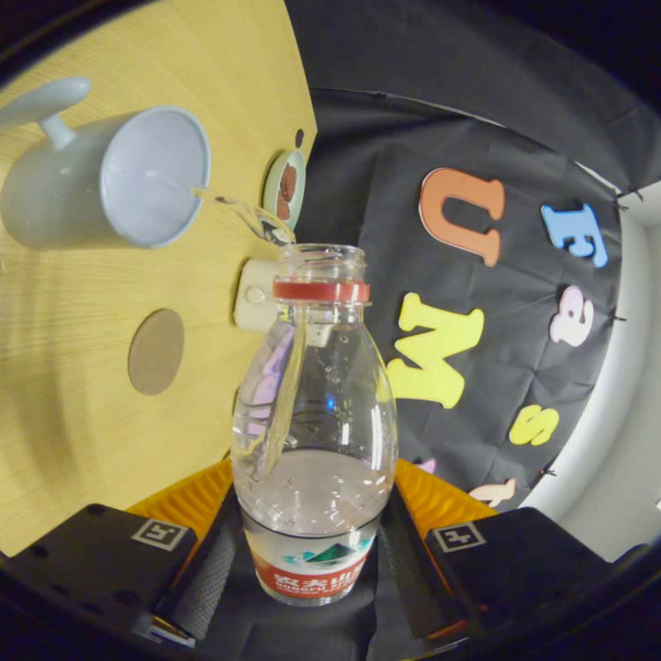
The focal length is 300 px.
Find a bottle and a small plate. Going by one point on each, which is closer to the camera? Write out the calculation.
Bottle: pixel (315, 446), depth ≈ 8.5 cm
Small plate: pixel (290, 159), depth ≈ 44.2 cm
Depths: 8.5 < 44.2
Closer to the camera: bottle
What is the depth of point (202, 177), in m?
0.11
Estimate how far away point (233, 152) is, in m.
0.29
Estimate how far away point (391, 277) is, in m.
0.78
